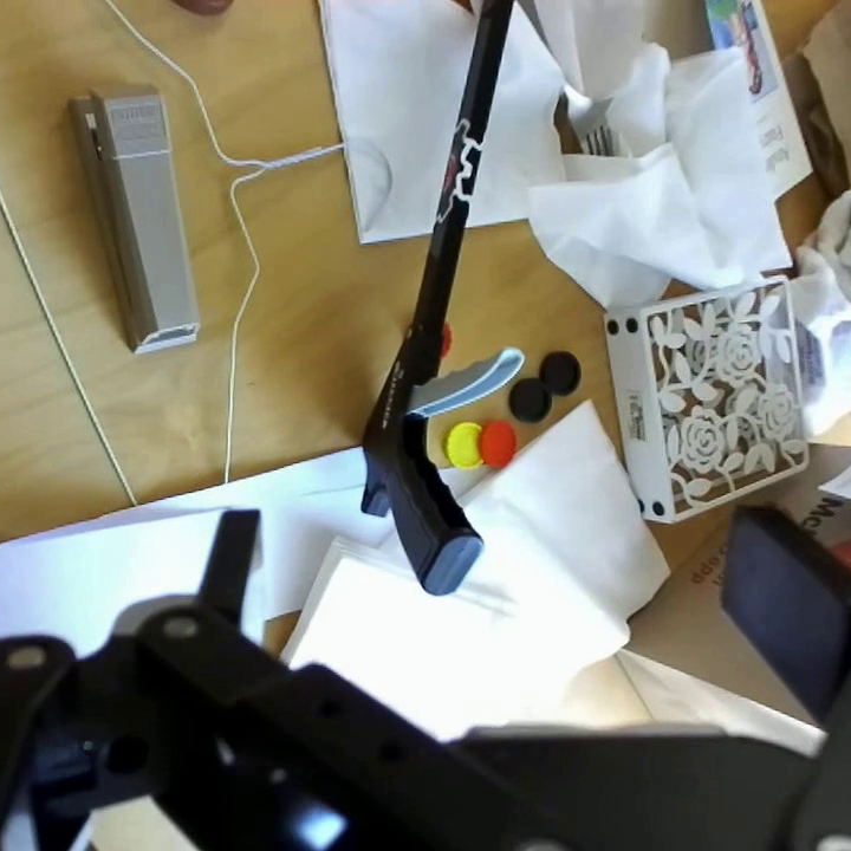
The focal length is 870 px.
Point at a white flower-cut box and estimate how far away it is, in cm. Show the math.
Location: (706, 344)
Opposite edges: (692, 294), (729, 499)
Size in pixels = √((729 - 692)² + (499 - 294)²) = 208 px
Physical size ≈ 15.4 cm
Distance = focal length · physical size / size in pixels = 870 · 15.4 / 208 = 64.4 cm
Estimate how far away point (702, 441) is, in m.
0.628
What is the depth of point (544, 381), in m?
0.600
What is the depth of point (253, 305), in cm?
51.7
